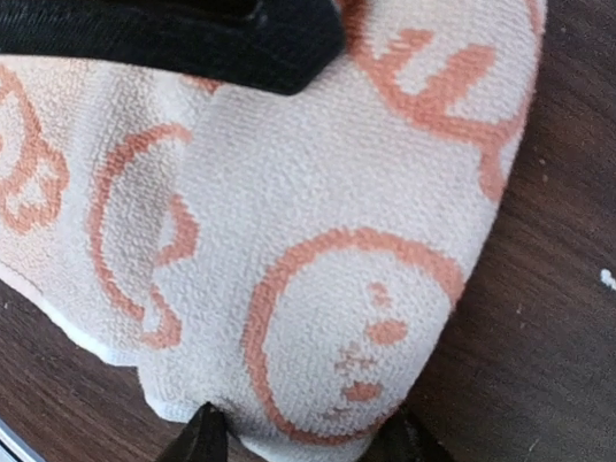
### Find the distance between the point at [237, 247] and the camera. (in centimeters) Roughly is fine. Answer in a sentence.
The point at [237, 247] is at a depth of 8 cm.

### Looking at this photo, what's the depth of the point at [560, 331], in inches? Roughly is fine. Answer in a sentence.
The point at [560, 331] is at a depth of 3 in.

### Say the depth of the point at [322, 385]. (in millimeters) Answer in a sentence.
From the viewpoint of this photo, the point at [322, 385] is 78 mm away.

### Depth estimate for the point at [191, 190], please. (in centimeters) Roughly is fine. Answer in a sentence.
In camera coordinates, the point at [191, 190] has a depth of 8 cm.

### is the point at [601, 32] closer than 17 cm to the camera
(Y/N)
Y.

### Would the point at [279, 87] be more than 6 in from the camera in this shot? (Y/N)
N.

